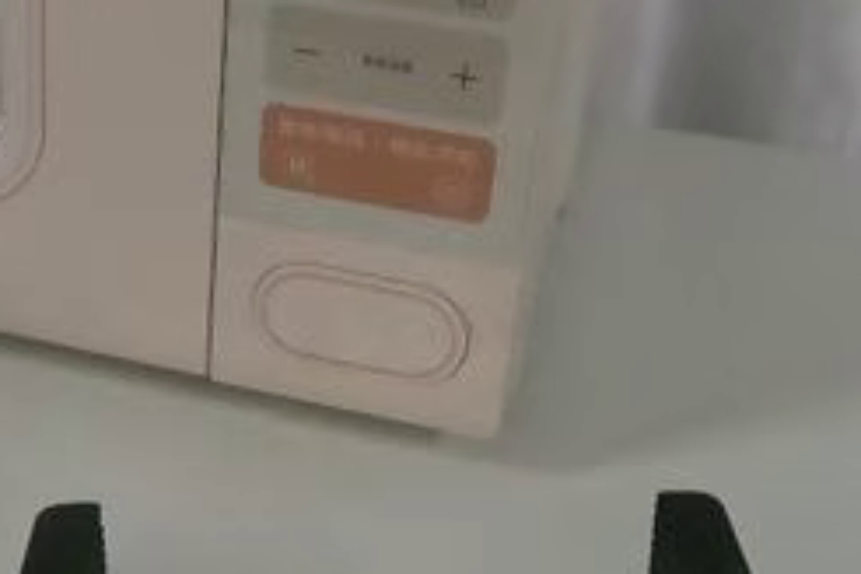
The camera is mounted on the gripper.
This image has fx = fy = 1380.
<question>how big is the oval button lengthwise
A. 4.9 inches
B. 3.3 inches
C. 1.5 inches
D. 2.2 inches</question>
<answer>D</answer>
<question>I want to know how far the oval button is from the camera.
A. 20.9 inches
B. 9.6 inches
C. 14.2 inches
D. 30.7 inches</question>
<answer>C</answer>
